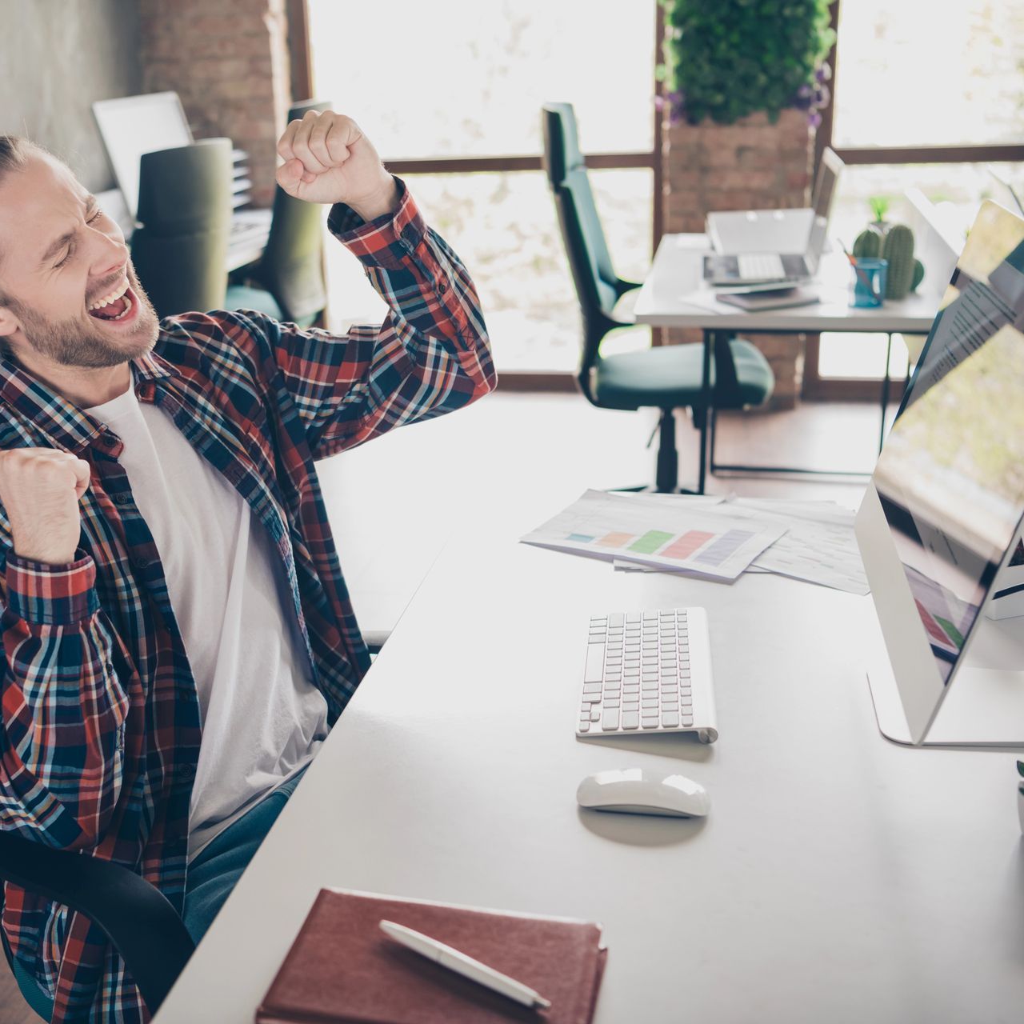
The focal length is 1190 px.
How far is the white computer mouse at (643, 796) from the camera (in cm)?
100.2
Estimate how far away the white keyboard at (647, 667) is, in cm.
121.0
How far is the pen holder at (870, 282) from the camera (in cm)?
282.0
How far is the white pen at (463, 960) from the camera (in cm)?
80.1
